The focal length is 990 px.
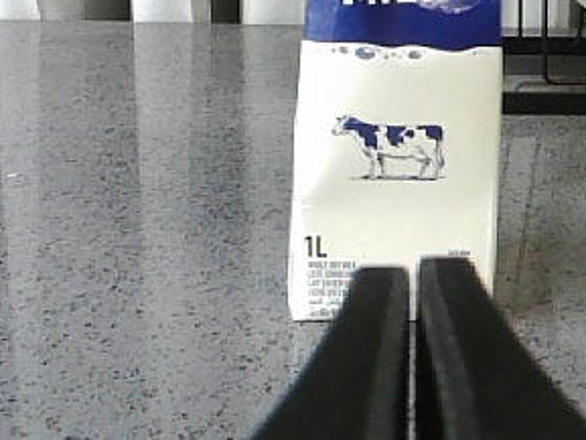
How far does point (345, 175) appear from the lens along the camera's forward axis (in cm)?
34.4

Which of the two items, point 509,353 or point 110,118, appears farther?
point 110,118

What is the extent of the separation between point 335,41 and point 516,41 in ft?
1.272

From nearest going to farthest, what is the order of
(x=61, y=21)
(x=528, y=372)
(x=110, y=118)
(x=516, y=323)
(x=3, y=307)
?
(x=528, y=372) < (x=516, y=323) < (x=3, y=307) < (x=110, y=118) < (x=61, y=21)

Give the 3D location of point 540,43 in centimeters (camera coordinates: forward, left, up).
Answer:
(67.1, -17.1, 12.1)

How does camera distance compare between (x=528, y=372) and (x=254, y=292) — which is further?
(x=254, y=292)

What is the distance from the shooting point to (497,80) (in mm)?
327

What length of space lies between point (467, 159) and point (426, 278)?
0.233 metres

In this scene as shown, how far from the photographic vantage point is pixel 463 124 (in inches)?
13.05

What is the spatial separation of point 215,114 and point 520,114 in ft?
0.581

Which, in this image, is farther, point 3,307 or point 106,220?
point 106,220

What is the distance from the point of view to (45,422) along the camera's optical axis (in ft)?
1.093

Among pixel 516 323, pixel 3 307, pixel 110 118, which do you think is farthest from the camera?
pixel 110 118

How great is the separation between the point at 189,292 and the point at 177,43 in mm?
353

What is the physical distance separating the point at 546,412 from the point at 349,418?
0.016m

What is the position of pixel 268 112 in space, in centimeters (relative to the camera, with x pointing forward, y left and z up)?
(58.3, 1.5, 6.2)

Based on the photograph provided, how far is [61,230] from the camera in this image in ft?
1.484

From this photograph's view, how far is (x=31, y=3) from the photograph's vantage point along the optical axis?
2.530ft

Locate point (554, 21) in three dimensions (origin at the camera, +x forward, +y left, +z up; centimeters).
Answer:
(72.4, -19.6, 14.8)

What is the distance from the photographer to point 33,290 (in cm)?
40.6

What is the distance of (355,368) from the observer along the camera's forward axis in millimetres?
92

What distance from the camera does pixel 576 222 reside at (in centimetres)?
44.4

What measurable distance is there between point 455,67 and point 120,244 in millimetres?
180
